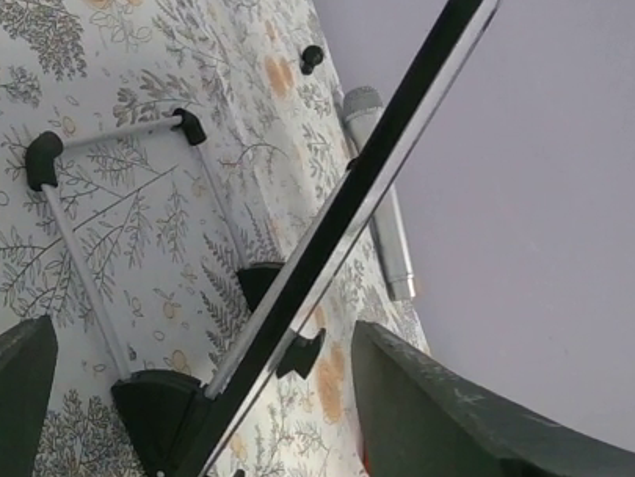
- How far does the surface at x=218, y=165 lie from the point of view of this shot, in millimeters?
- 416 mm
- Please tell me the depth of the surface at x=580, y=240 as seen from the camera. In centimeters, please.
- 81.9 cm
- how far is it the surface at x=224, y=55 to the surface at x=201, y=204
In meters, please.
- 0.152 m
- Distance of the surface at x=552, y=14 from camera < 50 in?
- Yes
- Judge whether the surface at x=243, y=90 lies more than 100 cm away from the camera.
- No
